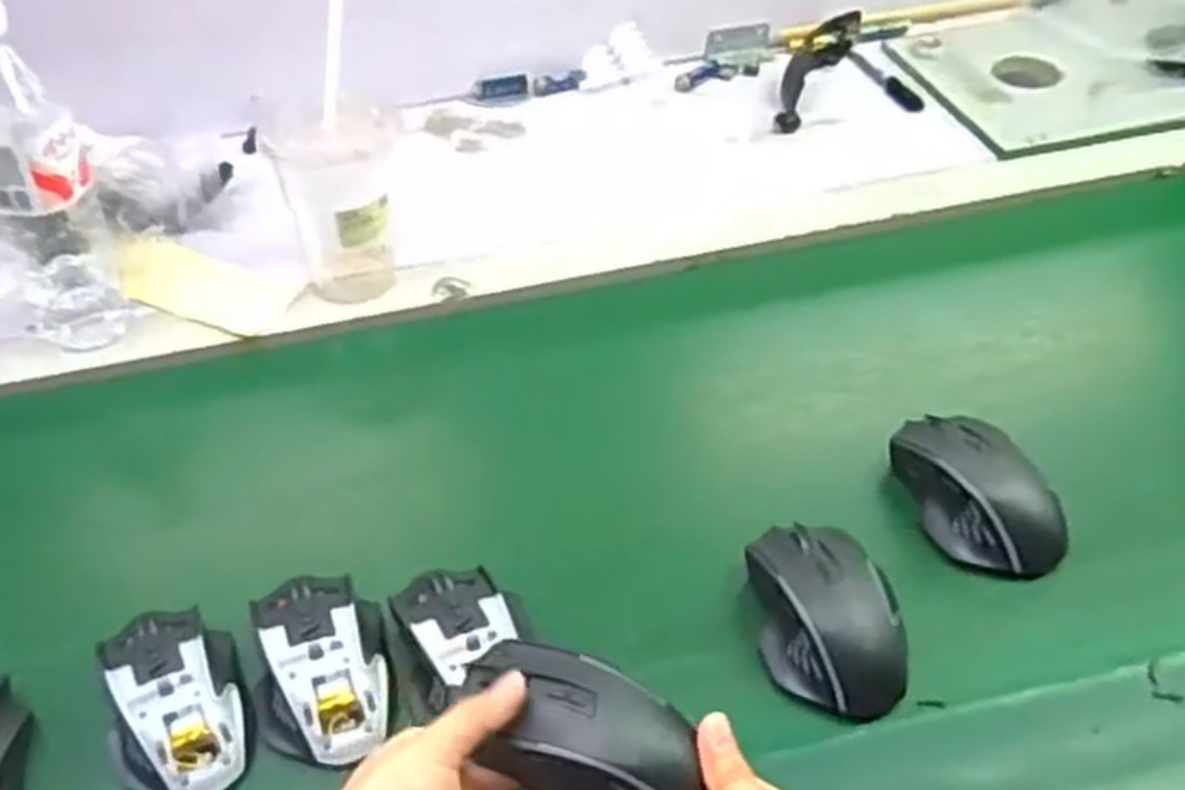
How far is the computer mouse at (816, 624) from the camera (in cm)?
57.8
